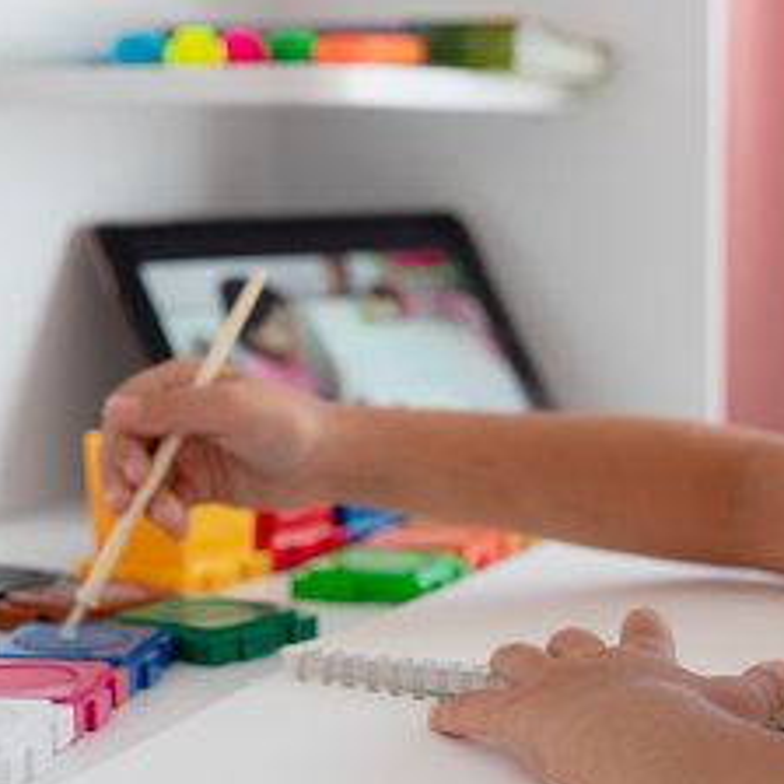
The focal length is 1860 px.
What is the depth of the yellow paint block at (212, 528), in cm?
91.8
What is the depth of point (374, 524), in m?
1.042
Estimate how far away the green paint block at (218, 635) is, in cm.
80.3
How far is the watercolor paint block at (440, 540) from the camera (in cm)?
99.6
